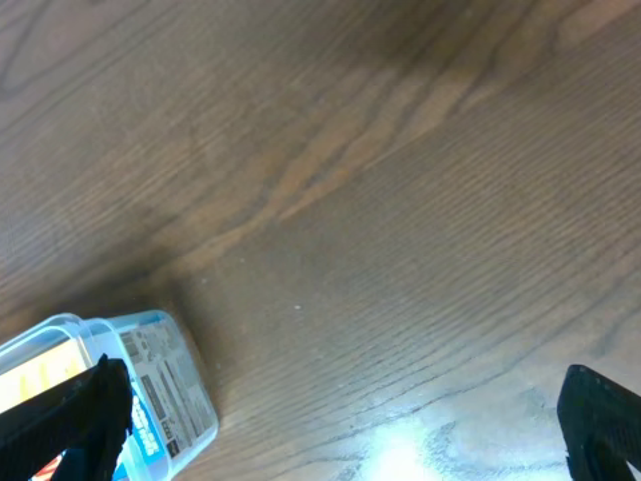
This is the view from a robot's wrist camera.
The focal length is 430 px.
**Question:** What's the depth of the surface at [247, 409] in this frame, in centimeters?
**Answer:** 33.7 centimeters

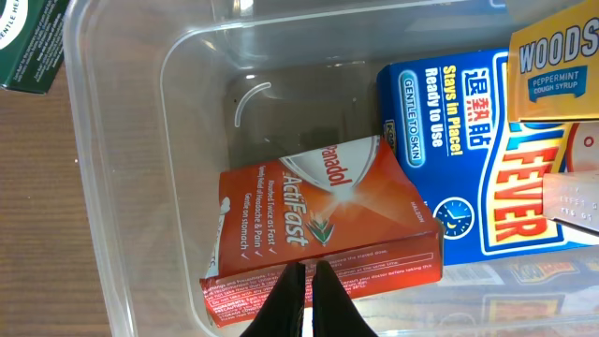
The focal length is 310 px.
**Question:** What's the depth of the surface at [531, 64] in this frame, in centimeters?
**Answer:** 12.5 centimeters

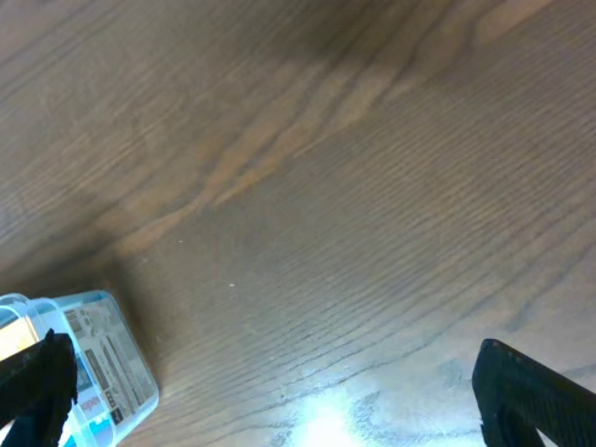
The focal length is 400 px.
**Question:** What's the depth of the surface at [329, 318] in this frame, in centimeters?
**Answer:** 30.2 centimeters

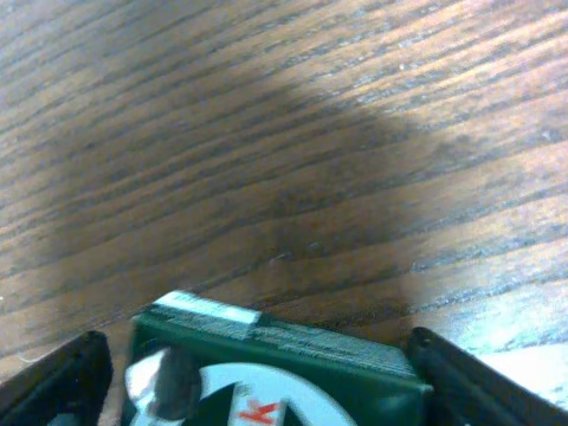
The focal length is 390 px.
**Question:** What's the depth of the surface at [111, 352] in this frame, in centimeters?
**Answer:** 10.6 centimeters

